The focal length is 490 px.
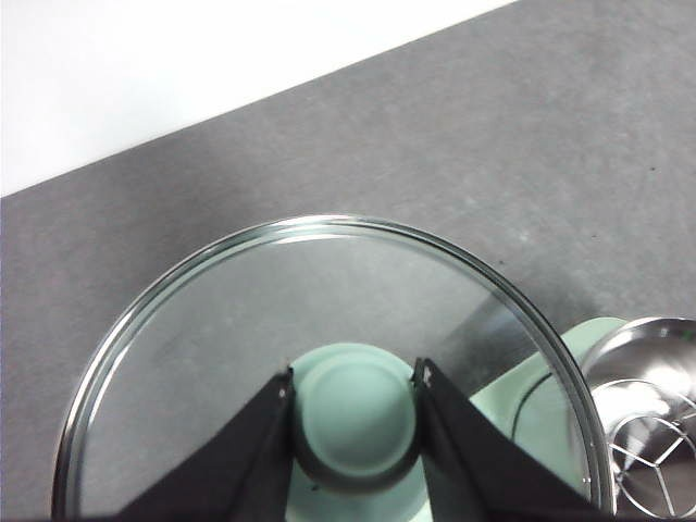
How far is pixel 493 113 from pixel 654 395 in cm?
34.6

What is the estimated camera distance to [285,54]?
50.3 cm

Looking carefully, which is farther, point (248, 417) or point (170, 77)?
point (170, 77)

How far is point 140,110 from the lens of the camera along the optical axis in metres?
0.46

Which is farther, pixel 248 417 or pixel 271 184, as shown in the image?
pixel 271 184

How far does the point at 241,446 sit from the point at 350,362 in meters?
0.03

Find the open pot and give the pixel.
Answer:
(653, 436)

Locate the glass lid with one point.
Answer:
[327,327]

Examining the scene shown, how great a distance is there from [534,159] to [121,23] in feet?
1.33

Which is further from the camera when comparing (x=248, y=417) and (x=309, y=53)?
(x=309, y=53)

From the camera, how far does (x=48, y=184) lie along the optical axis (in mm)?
461

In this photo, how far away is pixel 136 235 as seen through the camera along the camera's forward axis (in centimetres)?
44.5

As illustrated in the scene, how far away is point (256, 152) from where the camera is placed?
500mm

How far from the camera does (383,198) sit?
489 millimetres

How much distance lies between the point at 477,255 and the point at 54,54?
1.263 ft

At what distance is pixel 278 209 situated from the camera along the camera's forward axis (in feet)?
1.55

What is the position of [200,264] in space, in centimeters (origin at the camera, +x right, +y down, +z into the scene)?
(-5.1, 0.1, 16.1)

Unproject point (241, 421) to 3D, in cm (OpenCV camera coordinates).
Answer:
(-2.1, 3.0, 9.2)

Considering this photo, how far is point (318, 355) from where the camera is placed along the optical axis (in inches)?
4.51
